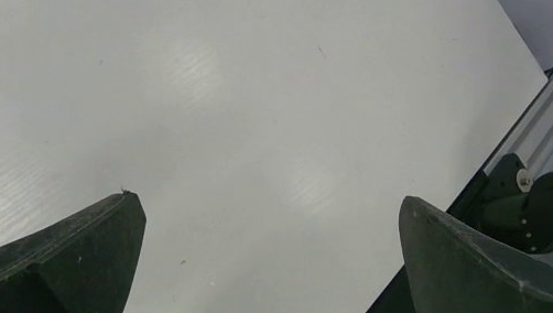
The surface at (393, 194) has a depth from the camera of 47.3 centimetres.
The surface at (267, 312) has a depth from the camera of 38.7 centimetres.
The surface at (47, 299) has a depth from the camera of 9.2 centimetres.
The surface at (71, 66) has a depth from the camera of 35.7 centimetres.
